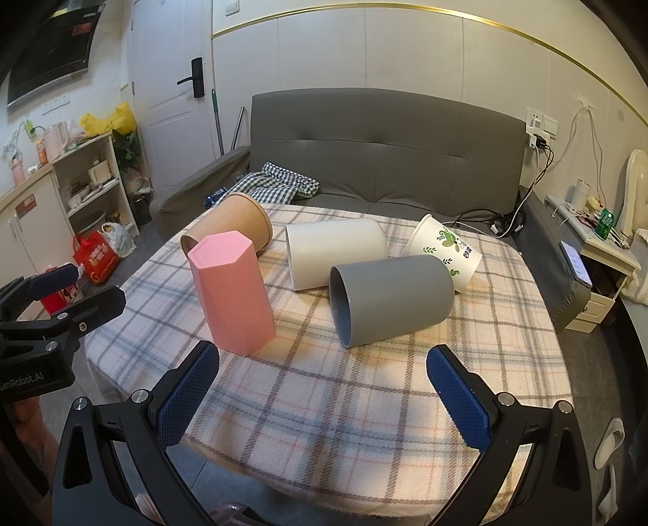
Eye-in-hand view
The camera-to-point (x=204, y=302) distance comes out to 18 centimeters.
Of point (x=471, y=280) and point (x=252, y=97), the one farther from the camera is point (x=252, y=97).
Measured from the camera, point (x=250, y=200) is 28 centimeters away.
